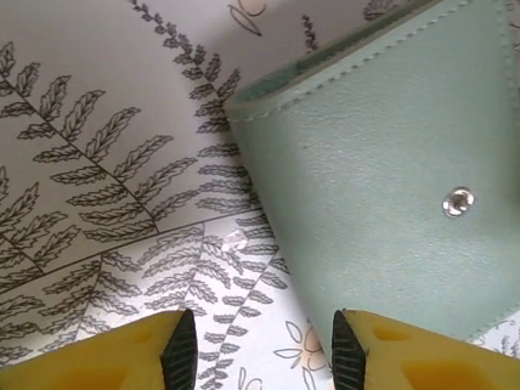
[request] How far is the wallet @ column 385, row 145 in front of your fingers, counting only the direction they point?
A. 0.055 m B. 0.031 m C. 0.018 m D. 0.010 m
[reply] B
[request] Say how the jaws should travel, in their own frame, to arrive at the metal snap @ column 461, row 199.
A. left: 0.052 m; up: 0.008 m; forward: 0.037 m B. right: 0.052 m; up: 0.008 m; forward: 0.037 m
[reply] B
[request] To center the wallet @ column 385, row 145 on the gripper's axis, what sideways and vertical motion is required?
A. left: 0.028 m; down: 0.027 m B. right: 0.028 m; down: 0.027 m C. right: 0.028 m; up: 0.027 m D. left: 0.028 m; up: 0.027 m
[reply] C
